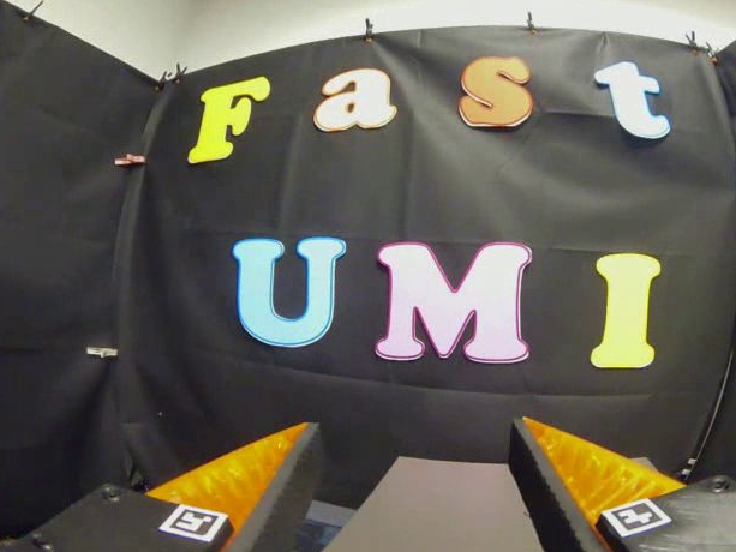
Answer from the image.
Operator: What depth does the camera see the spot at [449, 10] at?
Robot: 38.2 inches
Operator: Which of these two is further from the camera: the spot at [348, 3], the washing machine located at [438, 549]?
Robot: the spot at [348, 3]
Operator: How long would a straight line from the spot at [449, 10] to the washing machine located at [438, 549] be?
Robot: 58.3 inches
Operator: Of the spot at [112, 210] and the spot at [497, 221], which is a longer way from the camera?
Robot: the spot at [112, 210]
